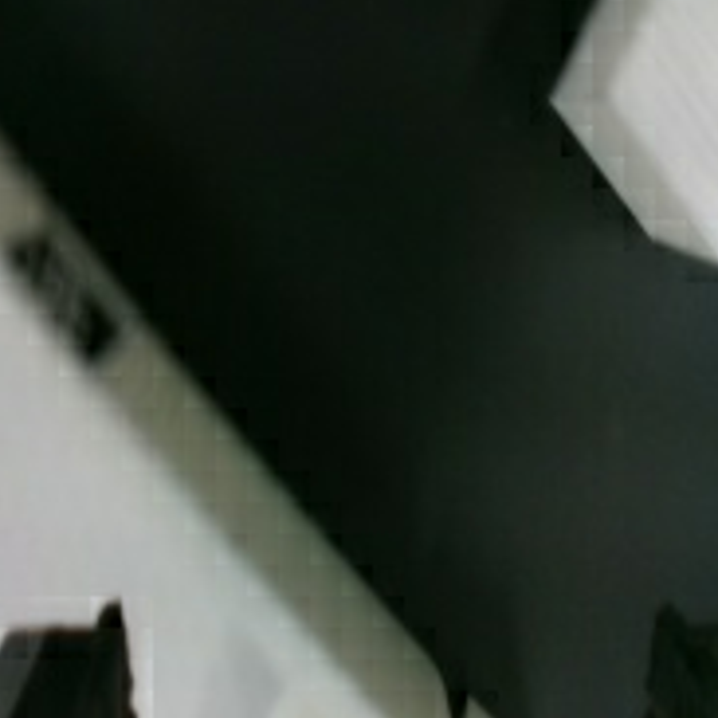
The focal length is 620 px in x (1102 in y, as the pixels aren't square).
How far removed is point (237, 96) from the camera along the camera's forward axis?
140mm

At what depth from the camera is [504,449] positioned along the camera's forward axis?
0.500ft

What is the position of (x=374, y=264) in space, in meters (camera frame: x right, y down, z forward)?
(0.004, -0.013, 0.146)

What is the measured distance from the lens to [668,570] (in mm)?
159

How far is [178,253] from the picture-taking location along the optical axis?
0.14 metres

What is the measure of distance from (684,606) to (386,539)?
0.08 meters

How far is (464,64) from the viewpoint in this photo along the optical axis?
142 mm

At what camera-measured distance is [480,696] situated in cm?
16.0

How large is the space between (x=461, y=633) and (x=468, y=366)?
0.127 ft

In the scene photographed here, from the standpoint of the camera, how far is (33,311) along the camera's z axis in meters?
0.11

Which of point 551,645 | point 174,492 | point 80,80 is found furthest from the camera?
point 551,645

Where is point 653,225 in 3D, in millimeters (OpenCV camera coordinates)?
(66, -17, 141)

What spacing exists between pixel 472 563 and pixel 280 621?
0.179 ft

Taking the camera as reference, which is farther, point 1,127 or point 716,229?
point 1,127

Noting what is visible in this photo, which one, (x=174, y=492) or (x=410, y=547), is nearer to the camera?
(x=174, y=492)

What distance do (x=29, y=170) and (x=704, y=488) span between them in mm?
167

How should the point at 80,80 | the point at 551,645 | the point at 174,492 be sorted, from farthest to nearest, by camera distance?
1. the point at 551,645
2. the point at 80,80
3. the point at 174,492

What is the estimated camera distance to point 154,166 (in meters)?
0.14

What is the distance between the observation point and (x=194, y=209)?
0.14 metres

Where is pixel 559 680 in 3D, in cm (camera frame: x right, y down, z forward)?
(5.1, 4.6, 16.0)

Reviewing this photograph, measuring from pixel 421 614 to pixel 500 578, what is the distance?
0.066ft

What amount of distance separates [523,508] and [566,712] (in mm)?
33

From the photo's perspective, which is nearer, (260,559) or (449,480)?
(260,559)
